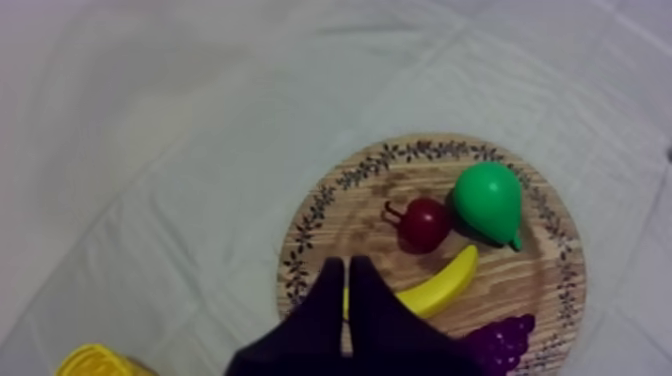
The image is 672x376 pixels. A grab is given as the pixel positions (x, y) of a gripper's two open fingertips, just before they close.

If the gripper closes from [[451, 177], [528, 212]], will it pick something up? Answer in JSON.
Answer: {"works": true}

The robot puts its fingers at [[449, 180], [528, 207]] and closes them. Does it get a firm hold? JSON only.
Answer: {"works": true}

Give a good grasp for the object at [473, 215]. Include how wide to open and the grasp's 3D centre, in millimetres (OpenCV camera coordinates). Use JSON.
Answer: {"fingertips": [[445, 191], [527, 211]], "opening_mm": 89, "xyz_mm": [153, 11, 371]}

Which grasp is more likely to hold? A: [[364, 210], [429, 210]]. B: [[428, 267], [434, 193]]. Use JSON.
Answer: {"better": "B", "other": "finger_hits_object"}

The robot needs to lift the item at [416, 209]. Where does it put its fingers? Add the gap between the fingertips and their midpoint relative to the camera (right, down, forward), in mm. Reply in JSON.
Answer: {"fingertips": [[418, 192], [421, 267]], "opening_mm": 81, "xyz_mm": [86, 39, 388]}

